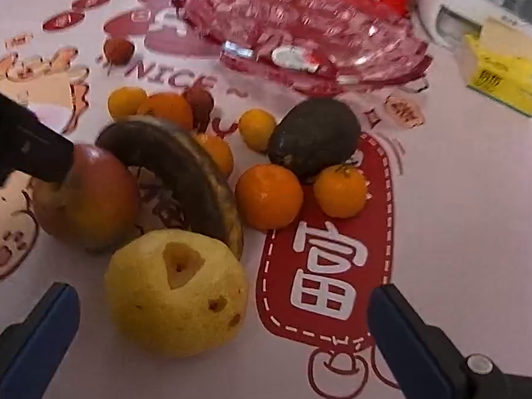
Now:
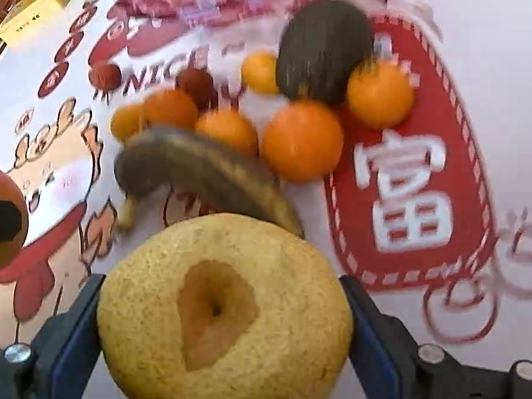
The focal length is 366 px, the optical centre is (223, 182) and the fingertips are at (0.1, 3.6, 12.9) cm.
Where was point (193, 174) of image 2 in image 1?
[186, 172]
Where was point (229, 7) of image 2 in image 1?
[264, 63]
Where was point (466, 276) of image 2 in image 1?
[348, 351]
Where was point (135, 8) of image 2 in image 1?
[185, 13]
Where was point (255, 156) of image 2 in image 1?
[229, 187]
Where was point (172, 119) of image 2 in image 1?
[176, 121]
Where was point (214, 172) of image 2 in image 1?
[203, 179]
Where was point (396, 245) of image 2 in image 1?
[304, 306]
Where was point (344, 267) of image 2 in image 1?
[258, 304]
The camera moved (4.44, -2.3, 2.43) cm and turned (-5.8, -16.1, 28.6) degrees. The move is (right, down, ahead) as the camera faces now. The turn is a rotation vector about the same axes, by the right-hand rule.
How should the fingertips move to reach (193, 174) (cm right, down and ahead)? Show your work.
Match in image 1: (186, 172)
Lens distortion: small
Without the rotation = (186, 172) rotated by (5.8, 16.1, -28.6) degrees = (276, 129)
Disparity in x = 276 - 193 = 83 px
Pixels from centre = 276 - 223 = 53 px
Depth = (focal length * move right - pixels from centre * move ahead) / disparity = (366 * 4.44 - 53 * 2.43) / 83 = (1625.04 - 128.79) / 83 = 1496.25 / 83 = 18.0 cm
Right of the camera = (x - centre x) * depth / focal length = (193 - 223) * 18.0 / 366 = -1.5 cm
Down from the camera = (y - centre y) * depth / focal length = (174 - 182) * 18.0 / 366 = -0.4 cm
Offset = (right, down, depth) - fingertips = (-1.5, -0.4, 18.0) - (0.1, 3.6, 12.9) = (-1.6, -4.0, 5.1) cm
Would the fingertips close on that exact spot? no
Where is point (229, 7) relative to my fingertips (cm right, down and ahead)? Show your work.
Match in image 1: (264, 63)
Lens distortion: large, but it mostly cancels out here
Without the rotation = (264, 63) rotated by (5.8, 16.1, -28.6) degrees = (294, -18)
Disparity in x = 294 - 229 = 65 px
Pixels from centre = 294 - 223 = 71 px
Depth = (focal length * move right - pixels from centre * move ahead) / disparity = (366 * 4.44 - 71 * 2.43) / 65 = (1625.04 - 172.53) / 65 = 1452.51 / 65 = 22.3 cm
Right of the camera: about 0.4 cm
Down from the camera: about -11.6 cm
Offset = (right, down, depth) - fingertips = (0.4, -11.6, 22.3) - (0.1, 3.6, 12.9) = (0.3, -15.2, 9.4) cm
Would the fingertips close on that exact spot? no
